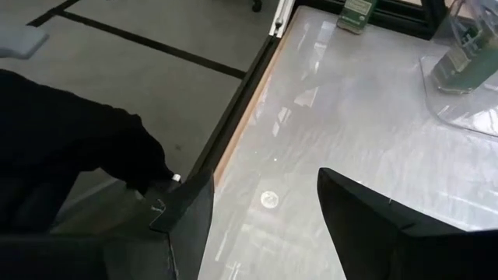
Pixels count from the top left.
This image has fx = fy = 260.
Is the green-lidded jar at (353, 26) at a distance of less than 28 cm from the tips of the gripper fingers? Answer in JSON. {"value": false}
